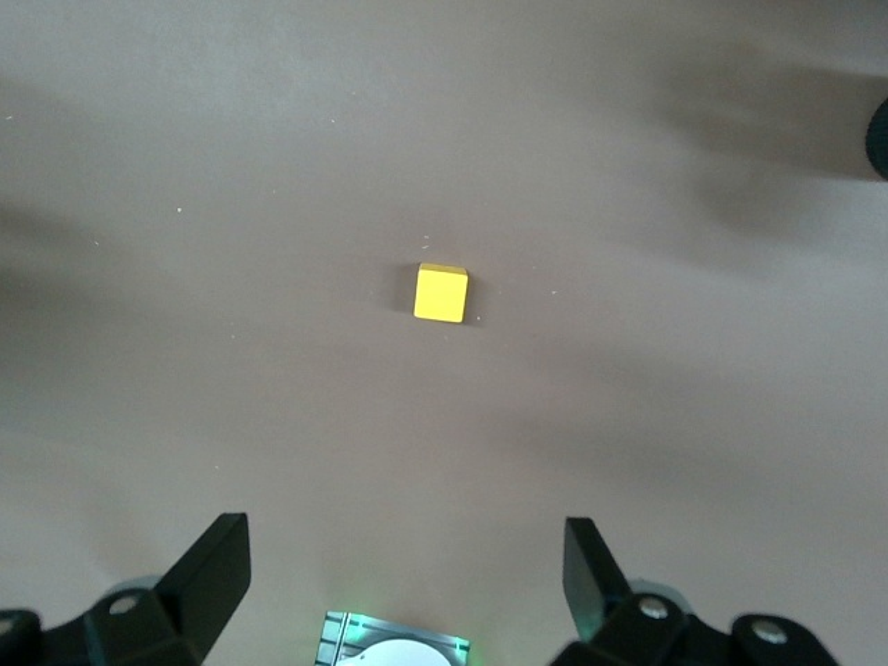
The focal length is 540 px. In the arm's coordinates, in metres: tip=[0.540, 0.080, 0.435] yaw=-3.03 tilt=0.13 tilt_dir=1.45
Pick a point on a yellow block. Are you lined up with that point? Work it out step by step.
Yellow block: pixel (441, 285)
Spot straight below the gripper: (444, 302)
Offset right in the picture ≈ -0.001 m
Offset up in the picture ≈ 0.018 m
Picture right, in the arm's axes = (cos(yaw), sin(yaw)) = (cos(-3.03), sin(-3.03)) = (-0.994, -0.111)
Picture up, in the arm's axes = (-sin(yaw), cos(yaw)) = (0.111, -0.994)
Move = offset right × picture right + offset up × picture up = -0.001 × (-0.994, -0.111) + 0.018 × (0.111, -0.994) = (0.003, -0.018) m
Goal = tip + move = (0.540, 0.080) + (0.003, -0.018) = (0.543, 0.062) m
Distance to move = √(0.003² + (-0.018)²) = 0.018 m
Lined up (within 0.02 m)? 0.018 < 0.02, so yes
